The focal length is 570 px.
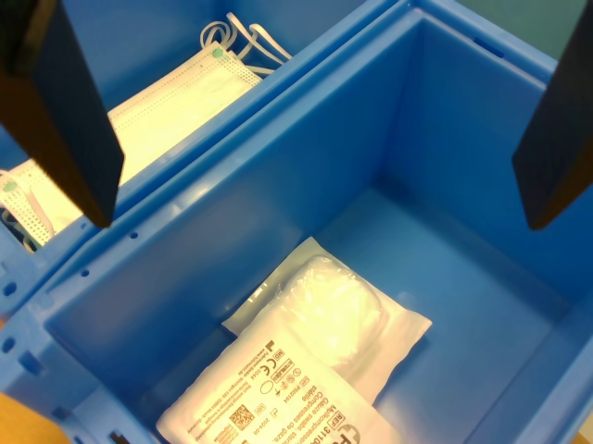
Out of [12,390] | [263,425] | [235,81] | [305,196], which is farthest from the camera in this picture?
[235,81]

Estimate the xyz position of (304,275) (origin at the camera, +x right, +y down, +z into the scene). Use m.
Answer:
(0.003, 0.027, 0.285)

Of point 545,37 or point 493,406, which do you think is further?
point 545,37

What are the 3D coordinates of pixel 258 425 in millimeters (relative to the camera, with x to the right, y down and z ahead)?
(-17, 86, 241)

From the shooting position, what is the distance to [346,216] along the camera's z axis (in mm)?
330

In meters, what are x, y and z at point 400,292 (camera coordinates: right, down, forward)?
(0.054, 0.039, 0.306)

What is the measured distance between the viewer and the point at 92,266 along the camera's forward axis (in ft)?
0.617

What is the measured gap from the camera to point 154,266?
207 mm

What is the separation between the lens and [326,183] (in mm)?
284

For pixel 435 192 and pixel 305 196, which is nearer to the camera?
pixel 305 196

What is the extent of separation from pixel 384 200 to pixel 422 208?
22 millimetres

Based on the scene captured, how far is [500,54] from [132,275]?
16.6cm

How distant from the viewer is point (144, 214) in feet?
0.642

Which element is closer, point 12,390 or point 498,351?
point 12,390

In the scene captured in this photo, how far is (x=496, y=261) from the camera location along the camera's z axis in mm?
314

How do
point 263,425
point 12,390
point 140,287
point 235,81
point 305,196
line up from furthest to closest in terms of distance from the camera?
point 235,81, point 305,196, point 263,425, point 140,287, point 12,390

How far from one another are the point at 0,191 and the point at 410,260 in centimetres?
22.1

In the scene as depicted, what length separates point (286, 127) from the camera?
0.713ft

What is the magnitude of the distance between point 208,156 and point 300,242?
116mm

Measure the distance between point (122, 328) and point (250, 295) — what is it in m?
0.088

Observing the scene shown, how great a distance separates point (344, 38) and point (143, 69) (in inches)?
6.85

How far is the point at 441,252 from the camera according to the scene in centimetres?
31.7

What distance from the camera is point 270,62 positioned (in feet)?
1.195
